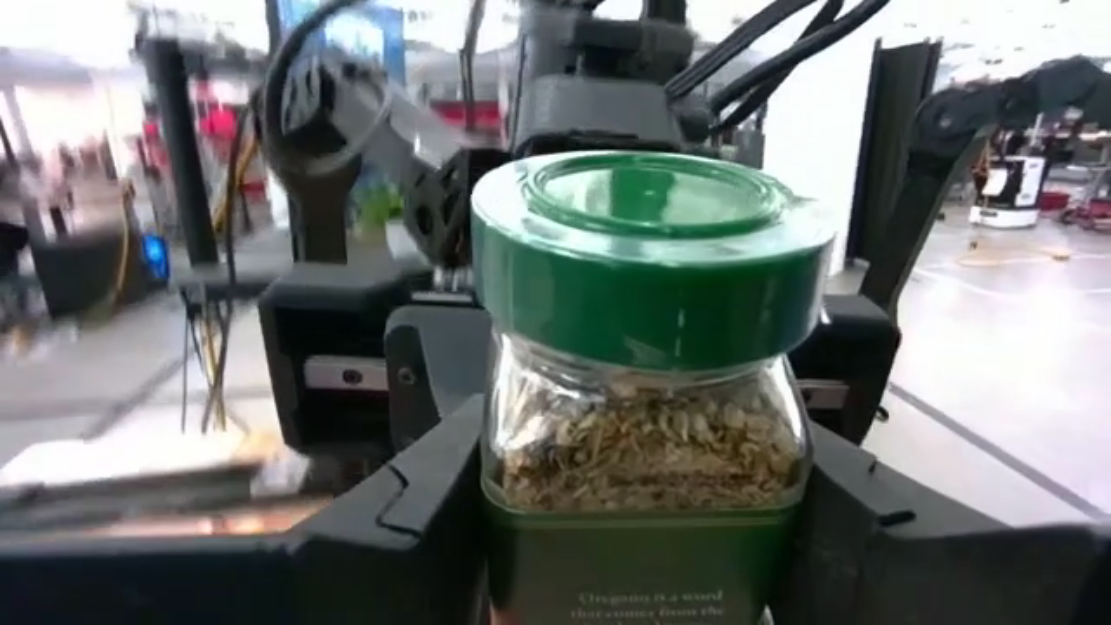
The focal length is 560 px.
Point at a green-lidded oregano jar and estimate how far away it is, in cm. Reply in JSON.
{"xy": [653, 252], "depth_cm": 5.5}
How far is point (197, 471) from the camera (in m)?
0.641
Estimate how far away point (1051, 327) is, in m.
3.370
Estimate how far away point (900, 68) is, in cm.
259.5
